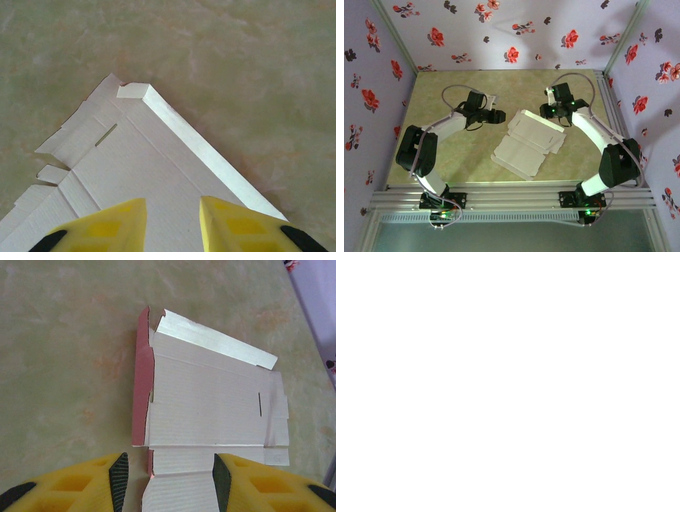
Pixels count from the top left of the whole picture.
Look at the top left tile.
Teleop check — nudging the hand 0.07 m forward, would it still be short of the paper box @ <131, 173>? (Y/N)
Y

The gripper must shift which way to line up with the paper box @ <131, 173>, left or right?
Going by the photo, left.

